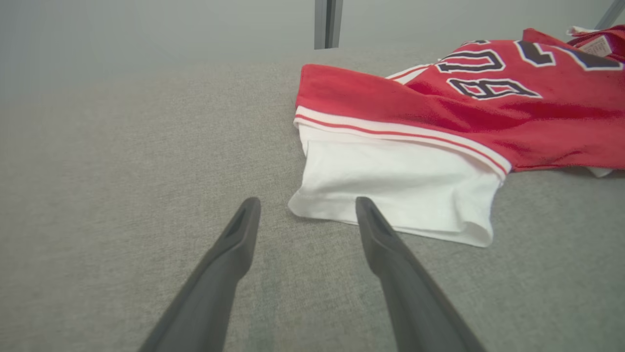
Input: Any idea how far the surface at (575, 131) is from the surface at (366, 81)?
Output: It comes to 6.5 inches.
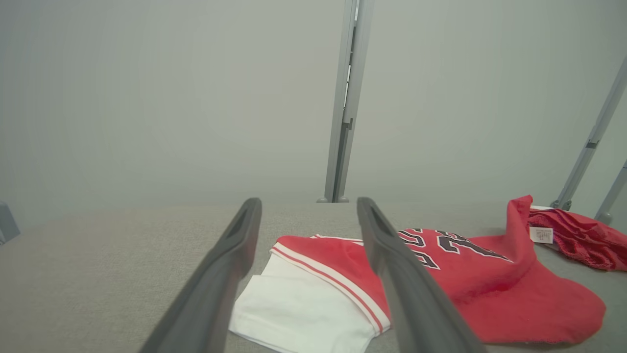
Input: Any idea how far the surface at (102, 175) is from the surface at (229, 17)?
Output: It comes to 21.6 inches.
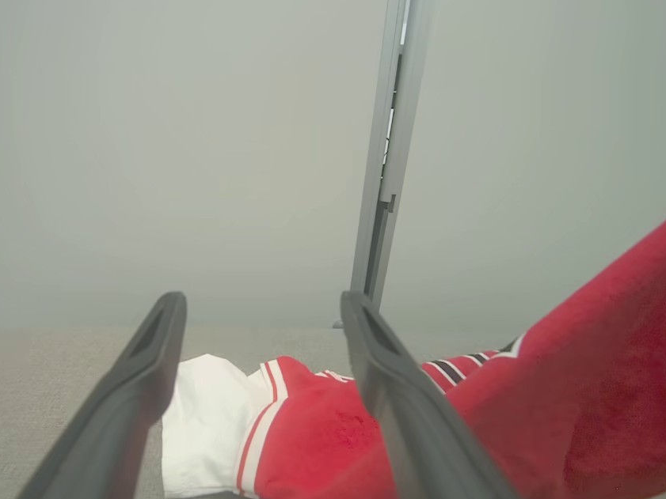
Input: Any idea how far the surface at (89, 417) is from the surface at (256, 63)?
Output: It comes to 26.9 inches.
